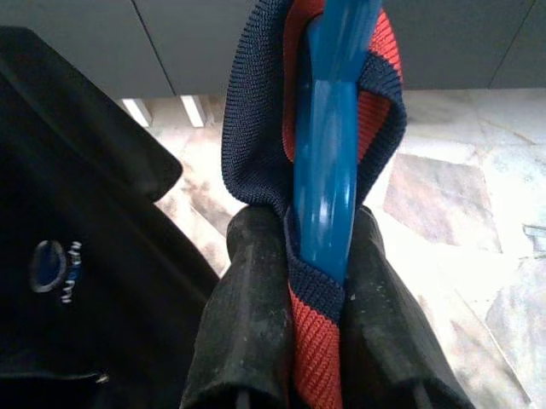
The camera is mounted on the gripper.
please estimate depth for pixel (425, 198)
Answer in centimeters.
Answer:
Roughly 88 centimeters.
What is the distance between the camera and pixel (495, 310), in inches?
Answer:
29 inches, roughly.
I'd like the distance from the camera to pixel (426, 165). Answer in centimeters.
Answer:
Pixel (426, 165) sits about 92 centimeters away.
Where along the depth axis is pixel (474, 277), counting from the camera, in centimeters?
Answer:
Close to 77 centimeters.
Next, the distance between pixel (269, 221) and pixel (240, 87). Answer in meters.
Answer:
It's about 0.03 meters.
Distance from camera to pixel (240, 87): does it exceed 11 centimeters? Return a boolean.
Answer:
false
